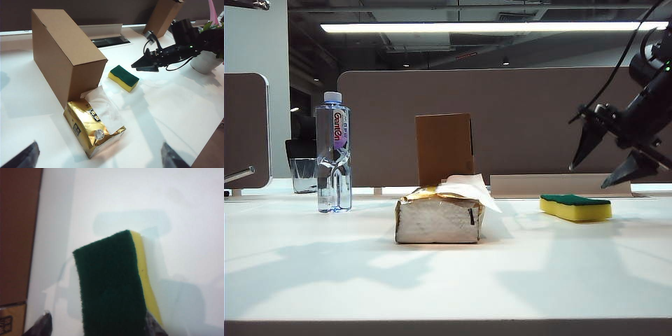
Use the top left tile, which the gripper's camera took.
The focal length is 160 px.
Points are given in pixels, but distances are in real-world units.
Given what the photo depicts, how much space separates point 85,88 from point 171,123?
0.325 metres

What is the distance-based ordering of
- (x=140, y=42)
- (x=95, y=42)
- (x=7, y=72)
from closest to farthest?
(x=7, y=72)
(x=95, y=42)
(x=140, y=42)

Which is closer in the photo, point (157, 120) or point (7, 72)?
point (7, 72)

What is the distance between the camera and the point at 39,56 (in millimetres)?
482

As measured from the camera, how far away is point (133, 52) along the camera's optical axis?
808 millimetres

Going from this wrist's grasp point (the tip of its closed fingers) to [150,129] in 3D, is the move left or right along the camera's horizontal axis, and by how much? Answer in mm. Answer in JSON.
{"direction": "right", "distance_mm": 120}

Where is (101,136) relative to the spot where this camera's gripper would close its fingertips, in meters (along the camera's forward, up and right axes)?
(0.263, -0.080, -0.021)

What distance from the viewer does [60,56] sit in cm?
36.1

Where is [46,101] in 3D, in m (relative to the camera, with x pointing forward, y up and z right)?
(0.444, -0.047, -0.191)

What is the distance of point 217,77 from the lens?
940mm

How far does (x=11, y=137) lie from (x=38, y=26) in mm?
278

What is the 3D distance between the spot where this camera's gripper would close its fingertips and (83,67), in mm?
268

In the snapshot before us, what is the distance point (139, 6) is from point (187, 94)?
1.820 feet

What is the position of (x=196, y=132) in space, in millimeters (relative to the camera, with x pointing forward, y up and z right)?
(559, -168, 284)

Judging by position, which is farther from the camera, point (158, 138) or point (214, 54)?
point (214, 54)

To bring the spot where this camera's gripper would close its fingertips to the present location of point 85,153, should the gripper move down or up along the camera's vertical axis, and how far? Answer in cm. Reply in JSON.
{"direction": "down", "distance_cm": 12.4}

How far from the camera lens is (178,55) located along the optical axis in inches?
19.64

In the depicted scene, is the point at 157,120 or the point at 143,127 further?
the point at 157,120

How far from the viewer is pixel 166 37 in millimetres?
1116

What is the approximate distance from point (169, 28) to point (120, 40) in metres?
0.550

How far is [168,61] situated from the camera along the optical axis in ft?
1.699

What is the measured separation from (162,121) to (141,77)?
0.701ft

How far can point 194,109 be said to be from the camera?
64.8 centimetres

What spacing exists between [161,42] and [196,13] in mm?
778

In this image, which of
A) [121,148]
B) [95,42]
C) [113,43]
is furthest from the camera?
[113,43]

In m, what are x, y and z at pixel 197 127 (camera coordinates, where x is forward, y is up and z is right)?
(0.580, -0.155, 0.301)

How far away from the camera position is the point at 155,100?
604 millimetres
